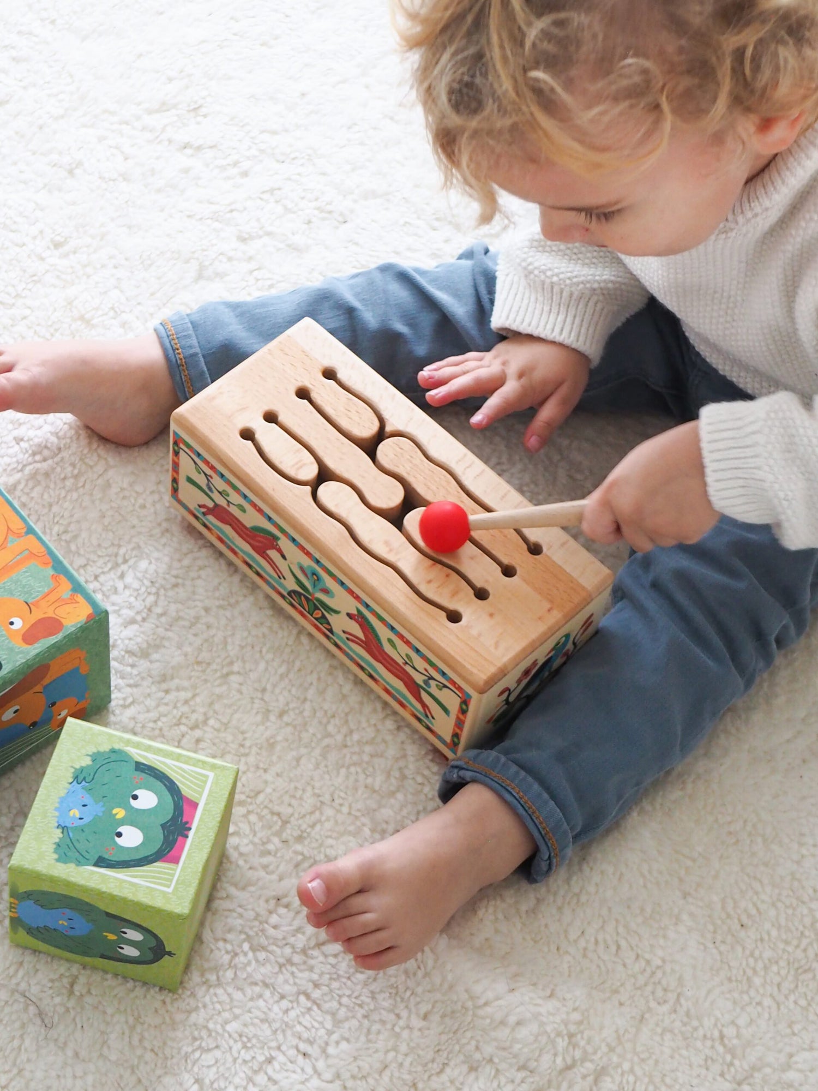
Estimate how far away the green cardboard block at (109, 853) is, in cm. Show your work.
Opposite edges: (150, 740), (83, 964)
Actual size ≈ 13.4 cm
Apparent size = √((150 − 83)² + (964 − 740)²) = 234 px
Focal length ≈ 1180 px
Distance from the camera = focal length × actual size ÷ apparent size = 1180 × 13.4 ÷ 234 = 67.6 cm
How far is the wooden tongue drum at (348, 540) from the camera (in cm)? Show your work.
Opposite edges: (220, 379), (548, 679)
Actual size ≈ 30.3 cm
Apparent size = √((548 − 220)² + (679 − 379)²) = 445 px
Distance from the camera = focal length × actual size ÷ apparent size = 1180 × 30.3 ÷ 445 = 80.3 cm
